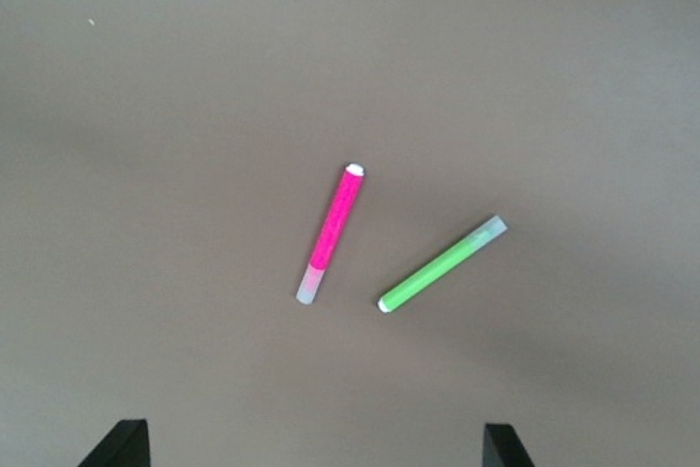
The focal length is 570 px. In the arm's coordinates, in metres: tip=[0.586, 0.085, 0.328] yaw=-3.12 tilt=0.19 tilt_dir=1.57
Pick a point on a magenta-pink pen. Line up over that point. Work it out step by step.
Magenta-pink pen: at (349, 185)
Spot straight below the gripper: (344, 185)
Error right in the image ≈ 0.004 m
Error up in the image ≈ 0.001 m
Image right, in the arm's axes = (cos(yaw), sin(yaw)) = (cos(-3.12), sin(-3.12)) = (-1.000, -0.022)
Image up, in the arm's axes = (-sin(yaw), cos(yaw)) = (0.022, -1.000)
Move = error right × image right + error up × image up = 0.004 × (-1.000, -0.022) + 0.001 × (0.022, -1.000) = (-0.004, -0.001) m
New position = tip + move = (0.586, 0.085) + (-0.004, -0.001) = (0.582, 0.084) m
Distance to move = √((-0.004)² + (-0.001)²) = 0.004 m
Lined up before moving (within 0.02 m)? 0.004 < 0.02, so yes
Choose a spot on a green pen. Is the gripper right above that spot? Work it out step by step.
Green pen: at (492, 227)
Spot straight below the gripper: (344, 185)
Error right in the image ≈ 0.125 m
Error up in the image ≈ -0.040 m
Image right, in the arm's axes = (cos(yaw), sin(yaw)) = (cos(-3.12), sin(-3.12)) = (-1.000, -0.022)
Image up, in the arm's axes = (-sin(yaw), cos(yaw)) = (0.022, -1.000)
Move = error right × image right + error up × image up = 0.125 × (-1.000, -0.022) + (-0.040) × (0.022, -1.000) = (-0.126, 0.037) m
New position = tip + move = (0.586, 0.085) + (-0.126, 0.037) = (0.460, 0.122) m
Distance to move = √((-0.126)² + 0.037²) = 0.131 m
Lined up (within 0.02 m)? 0.131 ≥ 0.02, so no
